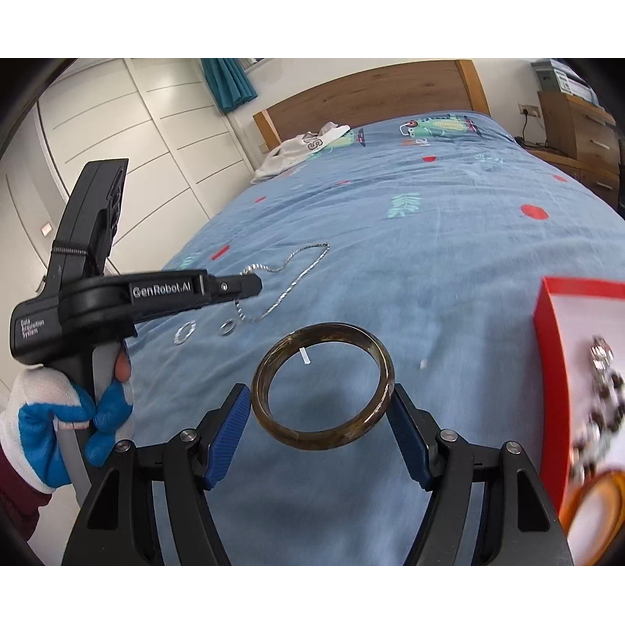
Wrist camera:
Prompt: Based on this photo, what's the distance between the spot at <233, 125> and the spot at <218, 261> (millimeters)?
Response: 1836

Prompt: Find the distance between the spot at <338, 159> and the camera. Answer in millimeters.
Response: 799

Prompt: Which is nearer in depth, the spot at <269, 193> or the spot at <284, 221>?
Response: spot at <284, 221>

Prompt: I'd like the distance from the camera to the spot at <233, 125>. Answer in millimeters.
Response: 1357

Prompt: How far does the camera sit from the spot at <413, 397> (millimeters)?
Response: 130

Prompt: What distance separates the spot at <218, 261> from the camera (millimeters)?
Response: 414

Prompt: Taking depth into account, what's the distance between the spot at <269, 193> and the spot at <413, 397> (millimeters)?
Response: 820

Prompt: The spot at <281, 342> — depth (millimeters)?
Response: 142

